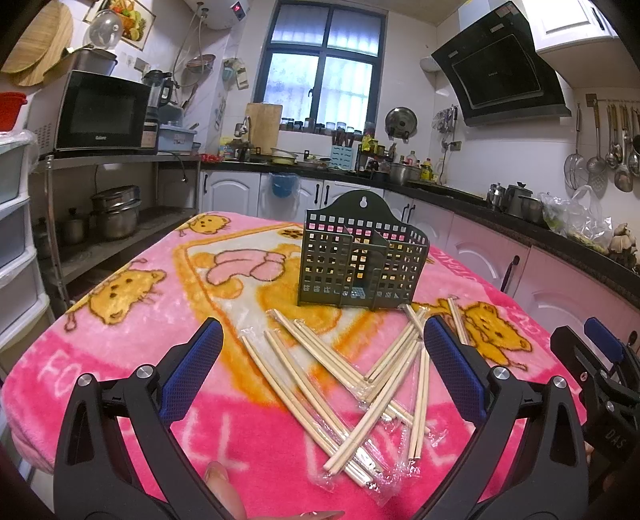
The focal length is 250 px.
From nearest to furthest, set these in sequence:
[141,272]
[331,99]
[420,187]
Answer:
[141,272] → [420,187] → [331,99]

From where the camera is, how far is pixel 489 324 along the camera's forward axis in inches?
13.21

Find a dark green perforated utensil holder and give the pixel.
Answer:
[361, 260]

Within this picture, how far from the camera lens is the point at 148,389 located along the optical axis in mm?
56

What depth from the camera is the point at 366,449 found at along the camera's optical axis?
0.142 metres

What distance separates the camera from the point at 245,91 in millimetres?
1760

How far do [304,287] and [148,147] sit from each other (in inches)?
41.93

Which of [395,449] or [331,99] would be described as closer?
[395,449]

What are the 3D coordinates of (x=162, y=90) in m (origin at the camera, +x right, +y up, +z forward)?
(-0.777, 0.812, 0.827)

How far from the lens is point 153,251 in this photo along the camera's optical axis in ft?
1.392

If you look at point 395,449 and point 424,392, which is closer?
point 395,449

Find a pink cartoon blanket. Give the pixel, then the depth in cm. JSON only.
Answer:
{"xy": [120, 335], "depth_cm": 19.9}

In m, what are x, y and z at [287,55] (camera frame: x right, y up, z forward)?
(-0.314, 1.917, 1.794)

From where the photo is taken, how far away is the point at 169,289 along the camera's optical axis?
1.031 ft

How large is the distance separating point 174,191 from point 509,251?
72.22 inches

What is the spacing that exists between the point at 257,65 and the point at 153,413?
244.9 cm

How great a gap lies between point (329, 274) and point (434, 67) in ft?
7.872

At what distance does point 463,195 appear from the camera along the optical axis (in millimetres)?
1120

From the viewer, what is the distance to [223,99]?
66.93 inches
